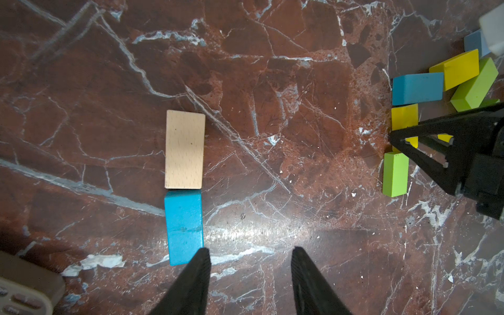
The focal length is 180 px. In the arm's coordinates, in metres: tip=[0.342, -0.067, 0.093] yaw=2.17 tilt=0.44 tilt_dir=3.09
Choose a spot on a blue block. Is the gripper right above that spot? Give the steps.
Blue block: at (182, 201)
Spot straight below the gripper: (228, 200)
Error right in the picture ≈ -0.040 m
Error up in the picture ≈ 0.009 m
Picture right, in the arm's axes = (cos(yaw), sin(yaw)) = (cos(2.17), sin(2.17)) = (-0.564, 0.826)
Picture up, in the arm's axes = (-sin(yaw), cos(yaw)) = (-0.826, -0.564)
Move = error right × picture right + error up × picture up = -0.040 × (-0.564, 0.826) + 0.009 × (-0.826, -0.564) = (0.015, -0.038) m
New position = tip + move = (0.342, -0.067) + (0.015, -0.038) = (0.357, -0.105) m
Length of the move = √(0.015² + (-0.038)²) = 0.041 m
Lined up (within 0.02 m)? 0.041 ≥ 0.02, so no
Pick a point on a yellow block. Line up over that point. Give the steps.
Yellow block: at (459, 68)
Spot straight below the gripper: (228, 200)
Error right in the picture ≈ 0.278 m
Error up in the picture ≈ 0.134 m
Picture right, in the arm's axes = (cos(yaw), sin(yaw)) = (cos(2.17), sin(2.17)) = (-0.564, 0.826)
Picture up, in the arm's axes = (-sin(yaw), cos(yaw)) = (-0.826, -0.564)
Move = error right × picture right + error up × picture up = 0.278 × (-0.564, 0.826) + 0.134 × (-0.826, -0.564) = (-0.267, 0.154) m
New position = tip + move = (0.342, -0.067) + (-0.267, 0.154) = (0.075, 0.087) m
Length of the move = √((-0.267)² + 0.154²) = 0.308 m
Lined up to begin with (within 0.02 m)? 0.308 ≥ 0.02, so no
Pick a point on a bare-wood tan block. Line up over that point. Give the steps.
Bare-wood tan block: at (184, 124)
Spot straight below the gripper: (228, 200)
Error right in the picture ≈ -0.036 m
Error up in the picture ≈ 0.069 m
Picture right, in the arm's axes = (cos(yaw), sin(yaw)) = (cos(2.17), sin(2.17)) = (-0.564, 0.826)
Picture up, in the arm's axes = (-sin(yaw), cos(yaw)) = (-0.826, -0.564)
Move = error right × picture right + error up × picture up = -0.036 × (-0.564, 0.826) + 0.069 × (-0.826, -0.564) = (-0.037, -0.069) m
New position = tip + move = (0.342, -0.067) + (-0.037, -0.069) = (0.305, -0.136) m
Length of the move = √((-0.037)² + (-0.069)²) = 0.078 m
Lined up to begin with (within 0.02 m)? 0.078 ≥ 0.02, so no
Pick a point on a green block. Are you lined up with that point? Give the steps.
Green block: at (396, 161)
Spot straight below the gripper: (228, 200)
Error right in the picture ≈ 0.198 m
Error up in the picture ≈ 0.031 m
Picture right, in the arm's axes = (cos(yaw), sin(yaw)) = (cos(2.17), sin(2.17)) = (-0.564, 0.826)
Picture up, in the arm's axes = (-sin(yaw), cos(yaw)) = (-0.826, -0.564)
Move = error right × picture right + error up × picture up = 0.198 × (-0.564, 0.826) + 0.031 × (-0.826, -0.564) = (-0.137, 0.146) m
New position = tip + move = (0.342, -0.067) + (-0.137, 0.146) = (0.205, 0.079) m
Length of the move = √((-0.137)² + 0.146²) = 0.200 m
Lined up (within 0.02 m)? 0.200 ≥ 0.02, so no
